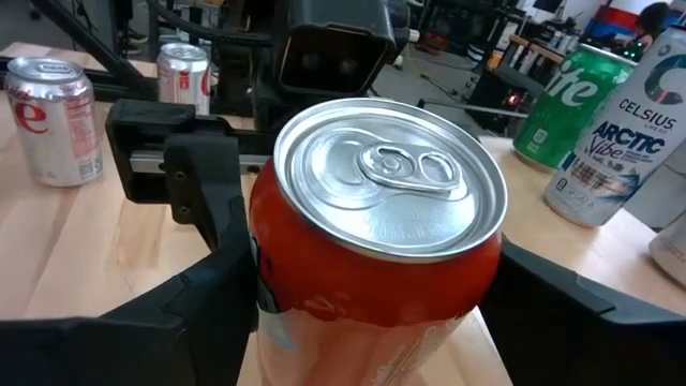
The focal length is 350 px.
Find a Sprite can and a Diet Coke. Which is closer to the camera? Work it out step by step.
Sprite can: pixel (594, 70), depth: about 31.9 cm
Diet Coke: pixel (182, 59), depth: about 43.1 cm
Comparison: 31.9 < 43.1
Answer: Sprite can
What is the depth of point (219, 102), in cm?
57.8
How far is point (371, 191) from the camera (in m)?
0.070
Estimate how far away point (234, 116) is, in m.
0.591
